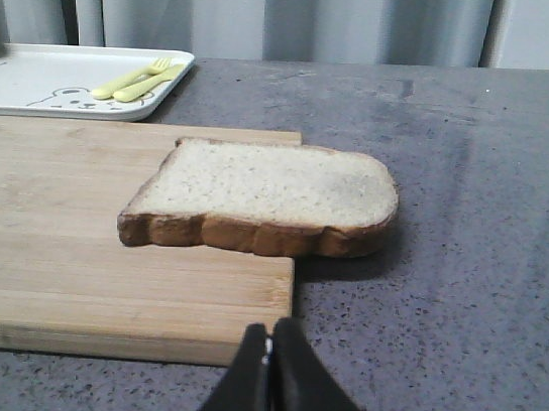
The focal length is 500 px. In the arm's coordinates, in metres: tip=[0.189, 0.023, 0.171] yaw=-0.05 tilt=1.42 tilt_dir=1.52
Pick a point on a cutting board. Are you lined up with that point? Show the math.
Cutting board: pixel (42, 275)
Spot straight below the gripper: below the image
Offset right in the image ≈ -0.106 m
Offset up in the image ≈ 0.101 m
Image right, in the arm's axes = (cos(yaw), sin(yaw)) = (cos(-0.05), sin(-0.05)) = (0.999, -0.050)
Image up, in the arm's axes = (-sin(yaw), cos(yaw)) = (0.050, 0.999)
Move = offset right × image right + offset up × image up = -0.106 × (0.999, -0.050) + 0.101 × (0.050, 0.999) = (-0.101, 0.106) m
Goal = tip + move = (0.189, 0.023) + (-0.101, 0.106) = (0.088, 0.129) m
Distance to move = √((-0.101)² + 0.106²) = 0.146 m
Lined up (within 0.02 m)? 0.146 ≥ 0.02, so no
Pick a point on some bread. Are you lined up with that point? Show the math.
Bread: pixel (271, 199)
Spot straight below the gripper: below the image
Offset right in the image ≈ -0.002 m
Offset up in the image ≈ 0.150 m
Image right, in the arm's axes = (cos(yaw), sin(yaw)) = (cos(-0.05), sin(-0.05)) = (0.999, -0.050)
Image up, in the arm's axes = (-sin(yaw), cos(yaw)) = (0.050, 0.999)
Move = offset right × image right + offset up × image up = -0.002 × (0.999, -0.050) + 0.150 × (0.050, 0.999) = (0.006, 0.150) m
Goal = tip + move = (0.189, 0.023) + (0.006, 0.150) = (0.195, 0.173) m
Distance to move = √(0.006² + 0.150²) = 0.150 m
Lined up (within 0.02 m)? 0.150 ≥ 0.02, so no
